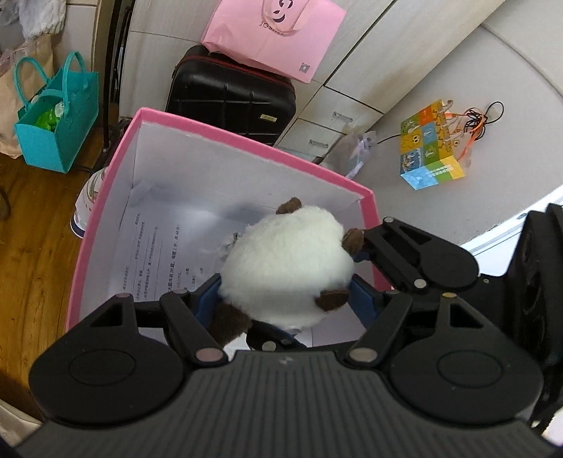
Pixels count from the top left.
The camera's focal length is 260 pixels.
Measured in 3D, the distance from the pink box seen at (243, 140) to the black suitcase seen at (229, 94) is 52 cm.
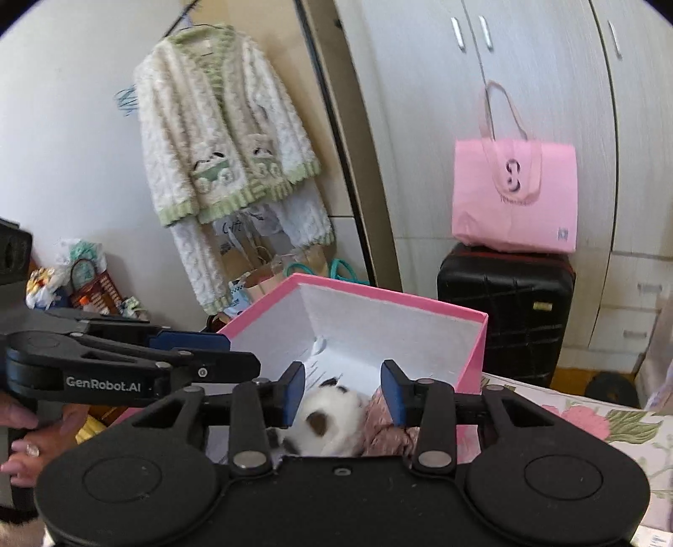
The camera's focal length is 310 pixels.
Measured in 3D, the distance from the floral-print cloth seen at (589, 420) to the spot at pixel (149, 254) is 156 cm.
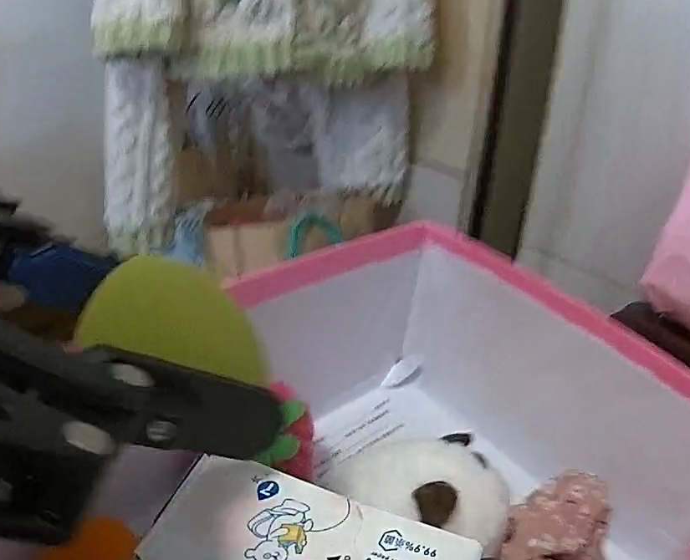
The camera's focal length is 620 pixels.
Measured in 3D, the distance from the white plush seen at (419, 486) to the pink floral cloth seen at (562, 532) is 6 cm.
